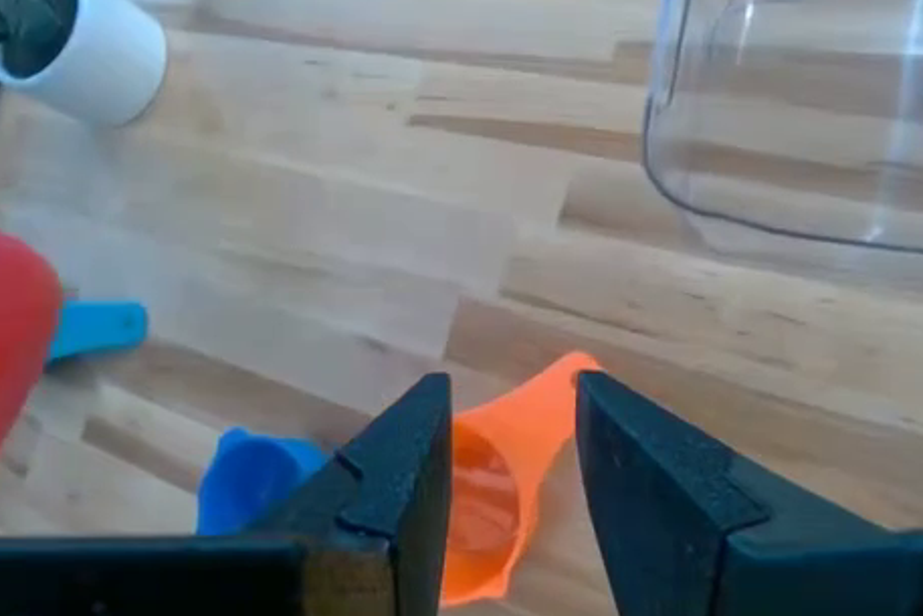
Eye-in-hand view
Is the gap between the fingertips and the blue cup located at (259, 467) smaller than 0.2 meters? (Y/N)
N.
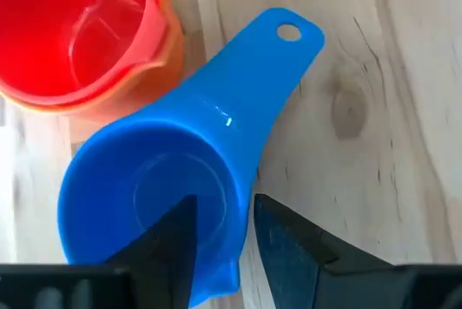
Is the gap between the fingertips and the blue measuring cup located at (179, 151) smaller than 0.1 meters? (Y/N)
Y.
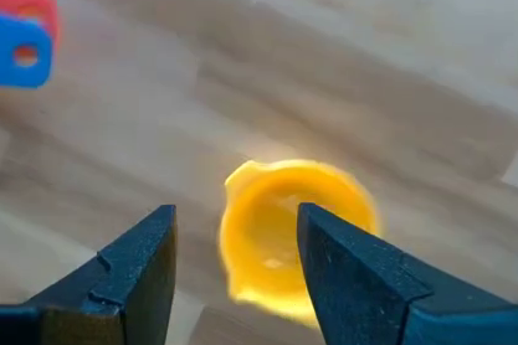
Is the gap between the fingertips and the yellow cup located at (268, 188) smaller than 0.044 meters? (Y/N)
N.
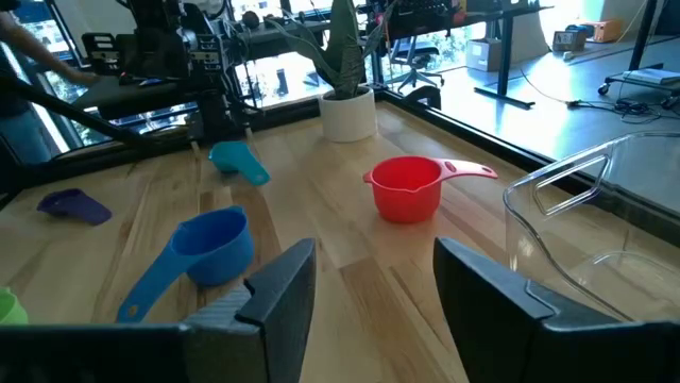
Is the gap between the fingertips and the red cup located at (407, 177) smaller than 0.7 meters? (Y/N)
Y.
